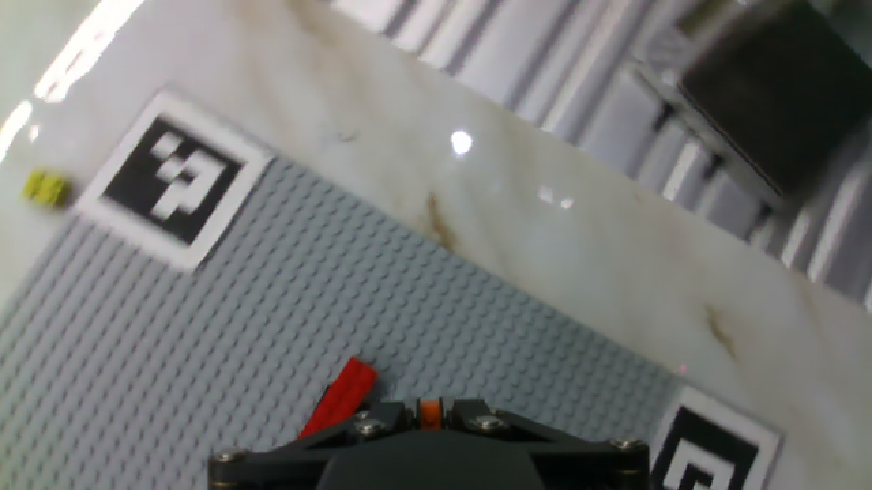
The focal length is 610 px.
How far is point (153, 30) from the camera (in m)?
0.321
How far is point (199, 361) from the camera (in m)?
0.299
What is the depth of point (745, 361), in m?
0.342
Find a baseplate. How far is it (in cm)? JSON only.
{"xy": [168, 365], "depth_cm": 29.8}
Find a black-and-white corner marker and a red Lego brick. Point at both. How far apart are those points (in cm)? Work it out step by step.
Black-and-white corner marker: pixel (177, 177), depth ≈ 31.0 cm
Red Lego brick: pixel (349, 388), depth ≈ 29.4 cm
Offset in the image plane ≈ 13.5 cm
Depth offset = 31.0 − 29.4 = 1.6 cm
Distance = √(offset in the image plane² + depth offset²) = √(13.5² + 1.6²) = 13.6 cm
